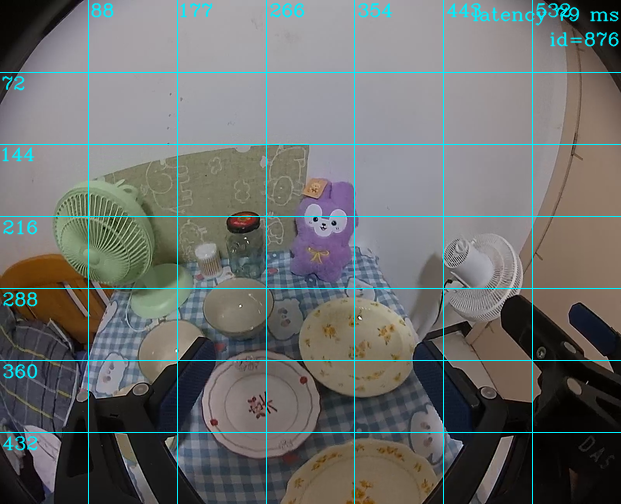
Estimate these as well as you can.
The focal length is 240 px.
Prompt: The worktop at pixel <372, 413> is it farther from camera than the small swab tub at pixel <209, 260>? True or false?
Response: false

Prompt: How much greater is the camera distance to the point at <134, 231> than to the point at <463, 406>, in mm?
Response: ~220 millimeters

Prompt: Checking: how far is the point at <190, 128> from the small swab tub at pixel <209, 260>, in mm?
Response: ~291 millimeters

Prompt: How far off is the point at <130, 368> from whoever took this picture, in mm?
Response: ~328 millimeters

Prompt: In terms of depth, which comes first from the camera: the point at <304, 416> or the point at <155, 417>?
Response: the point at <155, 417>

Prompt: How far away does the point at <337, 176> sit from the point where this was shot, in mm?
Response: ~519 millimeters

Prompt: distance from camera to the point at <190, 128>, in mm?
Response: ~371 millimeters

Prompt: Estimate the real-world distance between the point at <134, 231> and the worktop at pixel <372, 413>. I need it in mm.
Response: ~461 millimeters

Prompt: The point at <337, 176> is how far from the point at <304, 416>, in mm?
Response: ~485 millimeters

